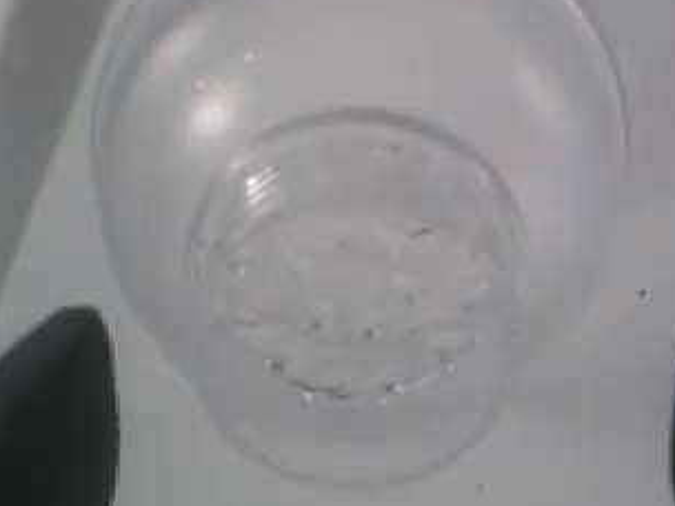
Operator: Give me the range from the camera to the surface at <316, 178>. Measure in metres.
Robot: Approx. 0.193 m
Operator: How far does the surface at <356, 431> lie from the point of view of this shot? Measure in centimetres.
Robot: Approx. 21.5 cm
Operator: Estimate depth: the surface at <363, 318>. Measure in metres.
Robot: Approx. 0.204 m
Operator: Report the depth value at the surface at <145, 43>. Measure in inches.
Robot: Approx. 7.2 in
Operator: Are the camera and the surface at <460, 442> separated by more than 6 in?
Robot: Yes
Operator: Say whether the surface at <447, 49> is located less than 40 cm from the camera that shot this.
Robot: Yes
